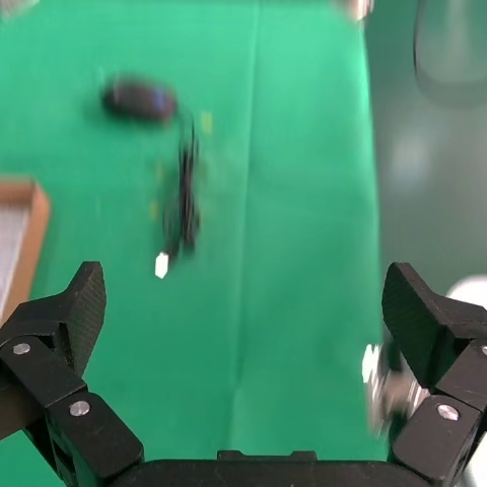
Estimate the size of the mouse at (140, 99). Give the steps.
Physical span ≈ 8.9 cm
Edges: (103, 91), (176, 107)
Span in pixels = √((176 - 103)² + (107 - 91)²) = 75 px
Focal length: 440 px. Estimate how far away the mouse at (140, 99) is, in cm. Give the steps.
Distance from the camera = focal length · physical span / span in pixels = 440 · 8.9 / 75 = 52.2 cm
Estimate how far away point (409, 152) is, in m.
0.499
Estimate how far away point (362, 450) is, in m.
0.392
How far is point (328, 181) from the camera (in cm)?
48.7
